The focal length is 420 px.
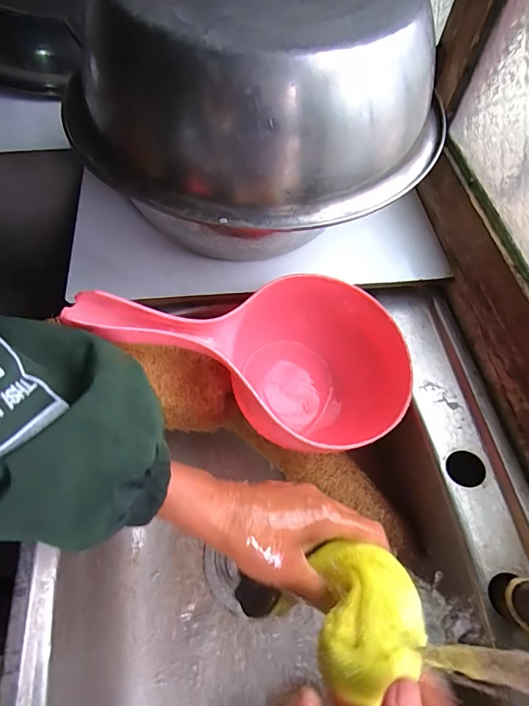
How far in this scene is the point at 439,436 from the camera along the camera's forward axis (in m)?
0.39

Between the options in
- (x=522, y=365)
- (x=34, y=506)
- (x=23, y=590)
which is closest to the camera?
(x=34, y=506)

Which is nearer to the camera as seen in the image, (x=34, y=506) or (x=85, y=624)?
(x=34, y=506)

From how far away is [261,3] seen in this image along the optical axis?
29.9 centimetres

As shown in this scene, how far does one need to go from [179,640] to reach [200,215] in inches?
15.70

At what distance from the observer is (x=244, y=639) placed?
1.371ft

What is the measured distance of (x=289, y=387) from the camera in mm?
456

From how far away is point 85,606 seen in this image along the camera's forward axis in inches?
15.35

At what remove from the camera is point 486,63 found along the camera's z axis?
1.276 ft

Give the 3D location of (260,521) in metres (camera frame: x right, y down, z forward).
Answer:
(-0.003, 0.110, 0.277)

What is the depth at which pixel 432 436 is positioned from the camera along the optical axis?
39.3 centimetres

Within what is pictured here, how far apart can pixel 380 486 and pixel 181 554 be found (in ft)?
0.73

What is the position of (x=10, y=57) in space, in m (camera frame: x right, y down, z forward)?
(-0.382, -0.444, 0.612)

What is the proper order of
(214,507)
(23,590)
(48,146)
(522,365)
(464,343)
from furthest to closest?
(48,146), (464,343), (522,365), (23,590), (214,507)

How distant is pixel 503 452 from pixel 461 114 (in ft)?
1.08

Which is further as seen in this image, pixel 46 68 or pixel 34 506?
pixel 46 68

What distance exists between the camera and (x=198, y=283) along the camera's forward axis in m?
0.46

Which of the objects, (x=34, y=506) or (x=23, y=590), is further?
(x=23, y=590)

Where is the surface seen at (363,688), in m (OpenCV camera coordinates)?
(0.050, 0.172, 0.221)

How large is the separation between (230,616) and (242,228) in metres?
0.38

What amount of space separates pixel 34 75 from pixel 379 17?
56.1cm

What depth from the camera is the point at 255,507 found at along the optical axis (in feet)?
0.92

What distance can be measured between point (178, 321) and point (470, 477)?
0.28 metres
